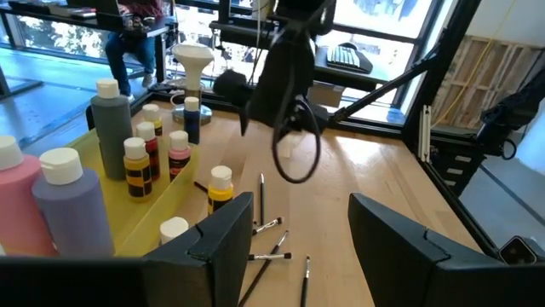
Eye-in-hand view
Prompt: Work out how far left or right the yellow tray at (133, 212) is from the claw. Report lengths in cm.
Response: left 22.2

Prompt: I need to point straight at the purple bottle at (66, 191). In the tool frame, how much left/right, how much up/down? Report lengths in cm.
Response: left 19.2 and down 5.5

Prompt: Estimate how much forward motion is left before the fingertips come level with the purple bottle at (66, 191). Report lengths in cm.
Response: 11.6

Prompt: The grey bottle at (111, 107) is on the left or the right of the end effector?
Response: left

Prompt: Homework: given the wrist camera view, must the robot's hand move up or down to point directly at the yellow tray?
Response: down

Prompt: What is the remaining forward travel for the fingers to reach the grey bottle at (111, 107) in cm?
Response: 30.0

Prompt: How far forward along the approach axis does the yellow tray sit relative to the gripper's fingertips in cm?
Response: 25.7

